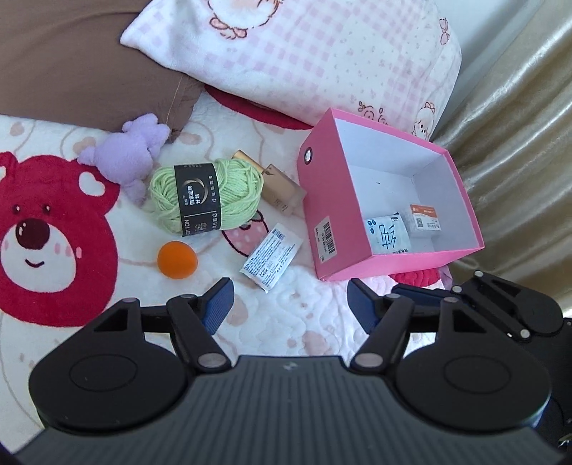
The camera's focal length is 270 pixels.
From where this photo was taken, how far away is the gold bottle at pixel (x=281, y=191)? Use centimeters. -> 34.6cm.
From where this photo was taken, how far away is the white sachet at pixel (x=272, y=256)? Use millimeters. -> 303mm.
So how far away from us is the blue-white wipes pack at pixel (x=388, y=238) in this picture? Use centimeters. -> 39.1cm.
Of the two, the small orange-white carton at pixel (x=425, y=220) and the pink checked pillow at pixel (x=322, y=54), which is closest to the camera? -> The pink checked pillow.
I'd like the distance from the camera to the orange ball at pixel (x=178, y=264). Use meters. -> 0.246m.
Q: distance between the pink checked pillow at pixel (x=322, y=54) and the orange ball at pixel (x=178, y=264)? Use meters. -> 0.355m.
